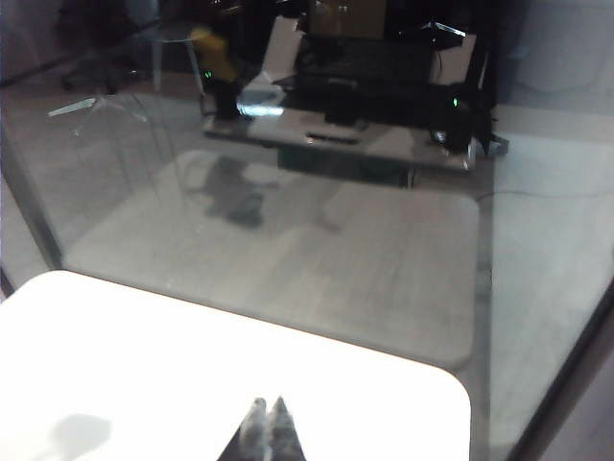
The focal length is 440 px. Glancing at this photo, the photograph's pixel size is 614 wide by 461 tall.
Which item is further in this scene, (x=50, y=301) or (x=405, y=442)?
(x=50, y=301)

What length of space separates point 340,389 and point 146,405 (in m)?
0.251

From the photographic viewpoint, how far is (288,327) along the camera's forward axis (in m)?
0.665

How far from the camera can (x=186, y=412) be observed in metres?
0.556

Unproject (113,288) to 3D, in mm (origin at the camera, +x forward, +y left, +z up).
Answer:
(725, 329, -99)

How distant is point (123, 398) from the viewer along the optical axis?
0.570 m

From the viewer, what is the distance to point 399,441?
0.532 metres

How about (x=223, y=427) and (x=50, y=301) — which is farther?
(x=50, y=301)

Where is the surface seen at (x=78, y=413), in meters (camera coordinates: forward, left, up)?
(0.552, 0.295, -0.232)

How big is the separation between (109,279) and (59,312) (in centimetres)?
9.1

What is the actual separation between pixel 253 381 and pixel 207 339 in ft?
0.336

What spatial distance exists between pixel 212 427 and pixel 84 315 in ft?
0.949

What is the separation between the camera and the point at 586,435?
0.534 m

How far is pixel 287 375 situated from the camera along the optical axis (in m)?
0.601

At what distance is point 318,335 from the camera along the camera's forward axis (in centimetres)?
65.7

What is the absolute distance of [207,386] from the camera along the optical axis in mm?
585

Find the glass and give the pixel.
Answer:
(288,230)
